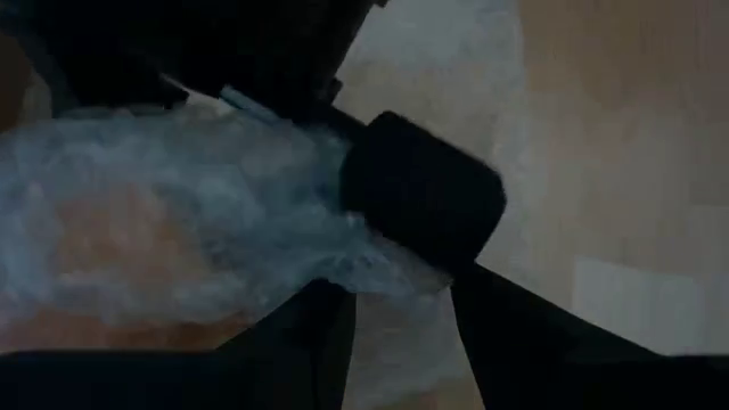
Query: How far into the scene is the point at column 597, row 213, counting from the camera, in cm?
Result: 15.8 centimeters
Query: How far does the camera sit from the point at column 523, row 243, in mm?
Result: 156 millimeters
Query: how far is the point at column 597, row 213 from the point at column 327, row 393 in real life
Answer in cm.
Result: 14.3 centimeters
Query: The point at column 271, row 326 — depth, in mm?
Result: 64 millimeters
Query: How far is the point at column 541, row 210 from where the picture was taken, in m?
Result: 0.163 meters
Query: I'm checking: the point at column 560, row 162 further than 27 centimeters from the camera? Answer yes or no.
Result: no
